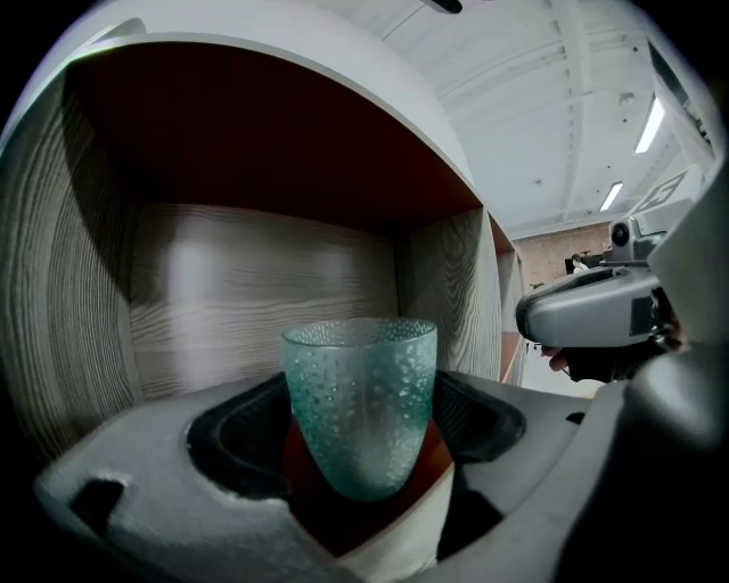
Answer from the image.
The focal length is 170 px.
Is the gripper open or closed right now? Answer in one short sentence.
The gripper is open, with its jaws apart on either side of the cup.

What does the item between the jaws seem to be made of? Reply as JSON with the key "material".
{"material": "glass"}

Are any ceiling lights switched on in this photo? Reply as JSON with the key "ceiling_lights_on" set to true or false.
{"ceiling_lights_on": true}

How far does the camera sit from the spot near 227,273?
4.8 in

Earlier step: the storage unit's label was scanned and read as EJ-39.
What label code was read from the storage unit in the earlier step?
EJ-39

